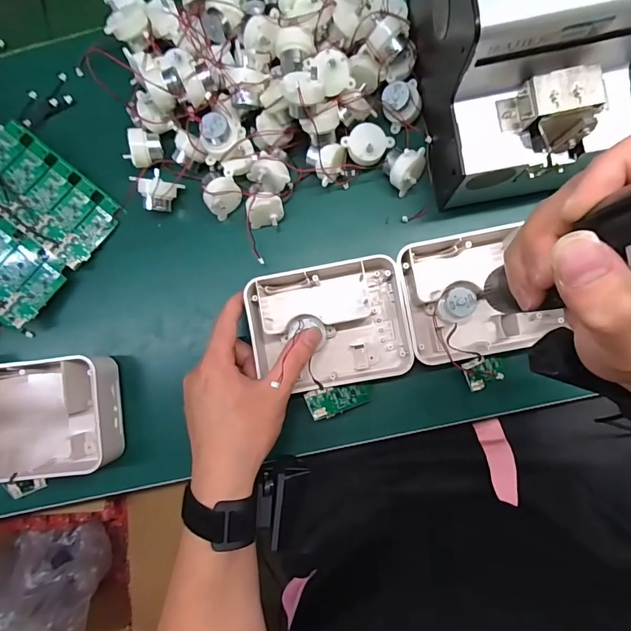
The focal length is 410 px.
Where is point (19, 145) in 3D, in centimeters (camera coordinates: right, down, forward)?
(-26.3, -15.1, 37.5)

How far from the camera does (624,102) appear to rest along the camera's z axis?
0.286 meters

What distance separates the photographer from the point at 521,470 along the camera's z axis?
44.6 centimetres

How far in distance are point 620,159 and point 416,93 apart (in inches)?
9.77

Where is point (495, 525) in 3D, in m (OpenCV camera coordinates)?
(0.183, 0.214, 0.407)

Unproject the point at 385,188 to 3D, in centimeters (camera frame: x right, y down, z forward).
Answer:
(6.3, -11.5, 37.5)

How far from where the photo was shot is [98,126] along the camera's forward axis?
15.61 inches

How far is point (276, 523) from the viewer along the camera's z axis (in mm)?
316

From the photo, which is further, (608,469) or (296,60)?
(608,469)

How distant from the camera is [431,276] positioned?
0.372m

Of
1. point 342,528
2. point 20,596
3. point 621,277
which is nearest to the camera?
point 621,277

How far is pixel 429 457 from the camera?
0.449m

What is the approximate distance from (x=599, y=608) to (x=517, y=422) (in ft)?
0.607

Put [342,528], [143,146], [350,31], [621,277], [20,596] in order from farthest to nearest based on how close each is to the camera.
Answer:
[20,596] > [342,528] > [143,146] > [350,31] > [621,277]

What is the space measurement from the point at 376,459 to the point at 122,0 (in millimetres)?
496

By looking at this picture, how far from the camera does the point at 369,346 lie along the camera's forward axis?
1.196ft

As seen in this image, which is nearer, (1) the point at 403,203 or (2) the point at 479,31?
(2) the point at 479,31

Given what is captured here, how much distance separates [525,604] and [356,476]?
18.6 centimetres

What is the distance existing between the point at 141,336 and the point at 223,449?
0.153 meters

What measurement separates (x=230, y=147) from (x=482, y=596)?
464 millimetres

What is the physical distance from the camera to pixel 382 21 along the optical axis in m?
0.329

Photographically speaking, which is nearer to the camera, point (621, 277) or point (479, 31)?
point (621, 277)

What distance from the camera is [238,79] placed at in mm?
334
